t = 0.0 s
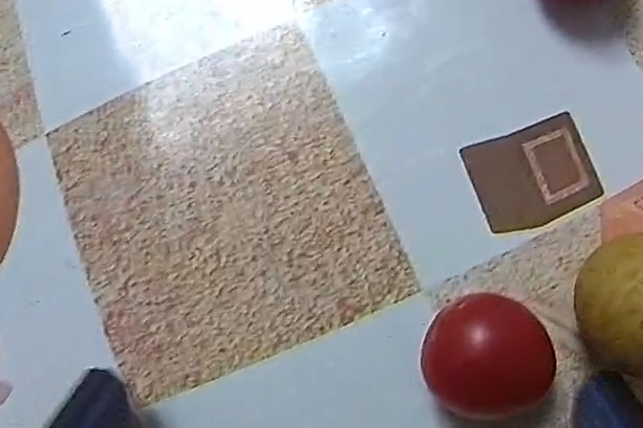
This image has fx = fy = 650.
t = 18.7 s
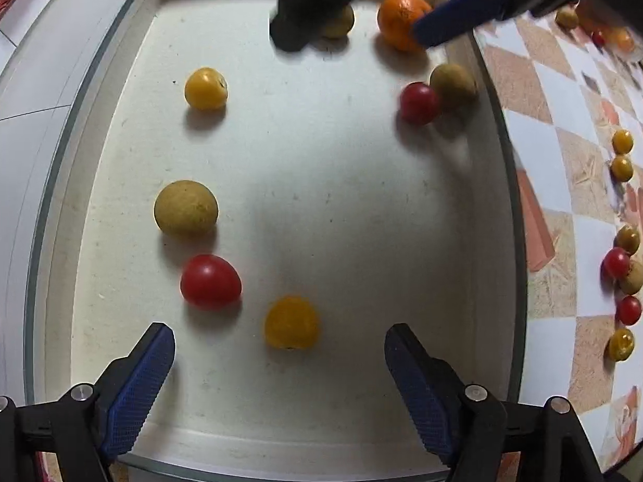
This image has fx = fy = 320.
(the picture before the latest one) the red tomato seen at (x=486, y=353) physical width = 23 millimetres
